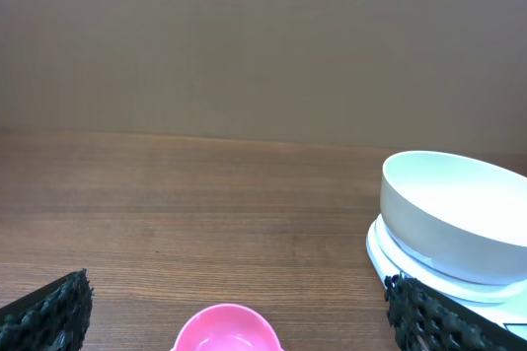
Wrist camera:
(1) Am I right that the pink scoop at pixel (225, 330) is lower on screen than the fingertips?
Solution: Yes.
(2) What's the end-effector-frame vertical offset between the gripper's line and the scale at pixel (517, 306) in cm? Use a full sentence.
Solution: For the arm to point straight at the scale at pixel (517, 306), its up/down shift in the gripper's own frame is 15.6 cm down.
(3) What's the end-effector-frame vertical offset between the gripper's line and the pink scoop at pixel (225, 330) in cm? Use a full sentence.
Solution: For the arm to point straight at the pink scoop at pixel (225, 330), its up/down shift in the gripper's own frame is 13.7 cm down.
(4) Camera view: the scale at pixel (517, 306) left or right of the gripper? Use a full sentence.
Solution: With respect to the fingers, the scale at pixel (517, 306) is located on the right.
